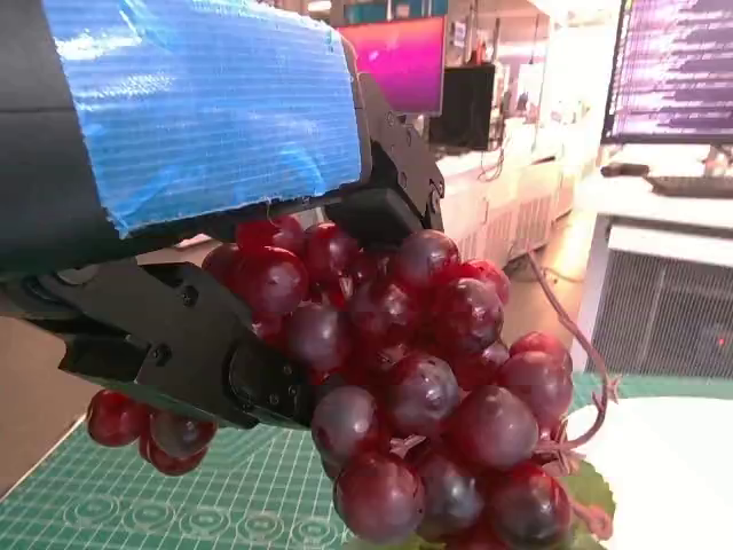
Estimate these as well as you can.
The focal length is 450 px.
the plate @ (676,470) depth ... 10.2in
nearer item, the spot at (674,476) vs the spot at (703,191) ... The spot at (674,476)
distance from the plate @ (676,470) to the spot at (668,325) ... 40.8in
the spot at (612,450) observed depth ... 9.9in
